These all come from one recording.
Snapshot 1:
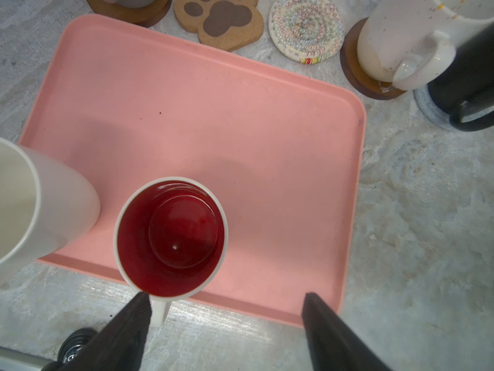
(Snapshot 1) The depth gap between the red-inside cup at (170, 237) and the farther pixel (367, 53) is 4.4cm.
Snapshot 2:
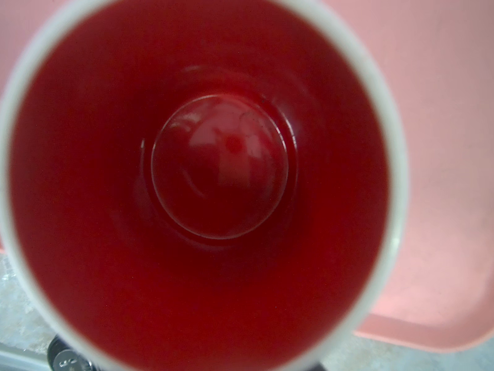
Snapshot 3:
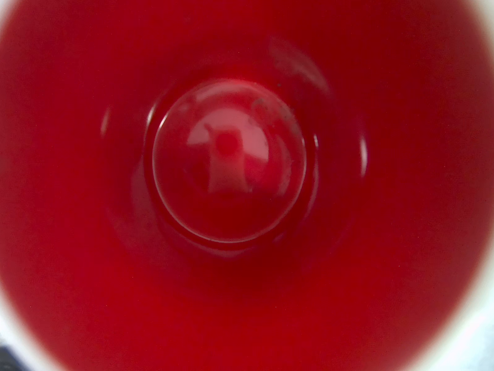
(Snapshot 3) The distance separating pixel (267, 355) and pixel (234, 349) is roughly 1.0cm.
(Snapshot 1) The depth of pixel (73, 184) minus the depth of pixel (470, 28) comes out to -4.6cm.
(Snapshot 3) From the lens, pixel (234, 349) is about 6.2cm away.
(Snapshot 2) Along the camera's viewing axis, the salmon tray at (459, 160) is 12.7cm out.
